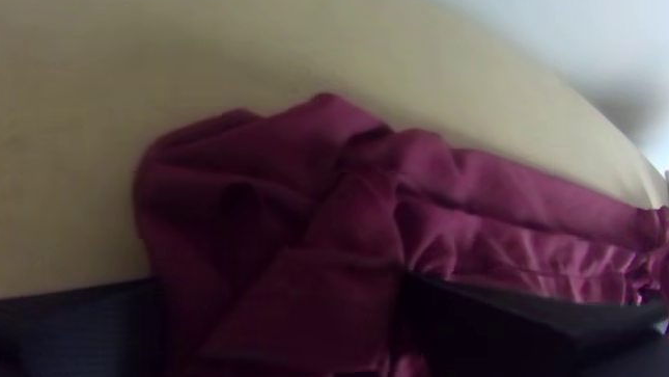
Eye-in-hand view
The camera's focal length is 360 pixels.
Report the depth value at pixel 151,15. 0.145 meters
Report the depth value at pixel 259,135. 0.117 meters
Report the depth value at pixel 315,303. 0.088 meters
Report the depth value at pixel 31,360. 0.034 meters
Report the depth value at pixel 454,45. 0.235 meters
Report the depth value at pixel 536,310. 0.060 meters
